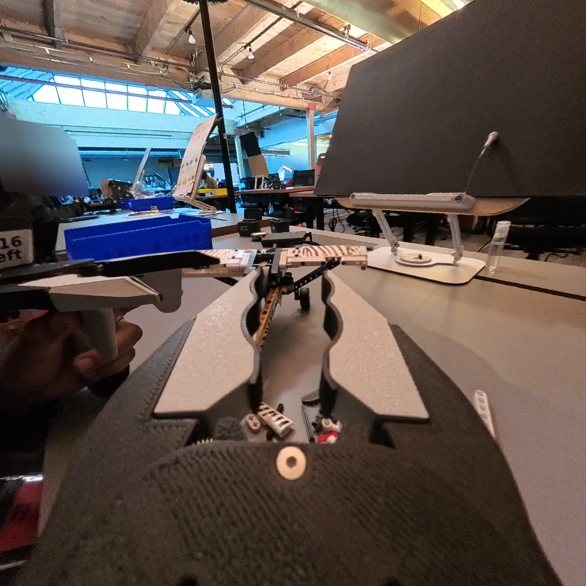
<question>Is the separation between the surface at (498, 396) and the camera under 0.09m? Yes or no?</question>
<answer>no</answer>
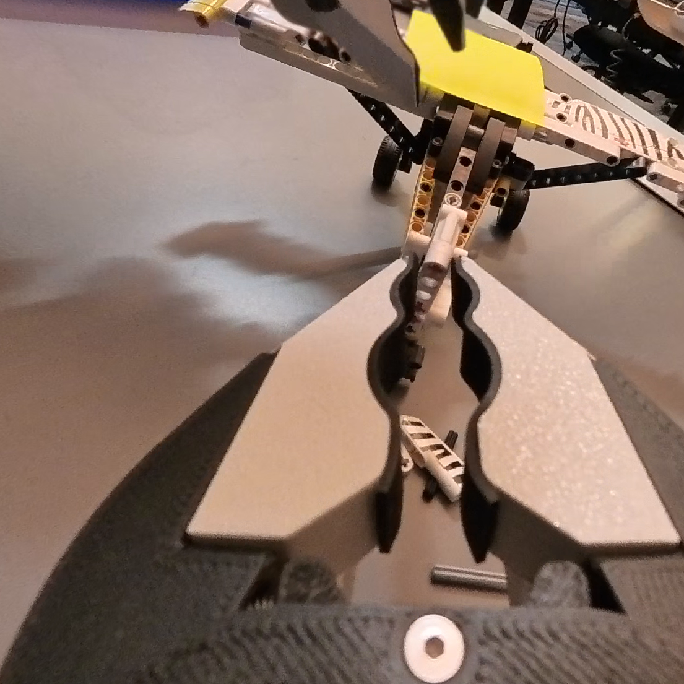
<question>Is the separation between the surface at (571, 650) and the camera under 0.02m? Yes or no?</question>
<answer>no</answer>
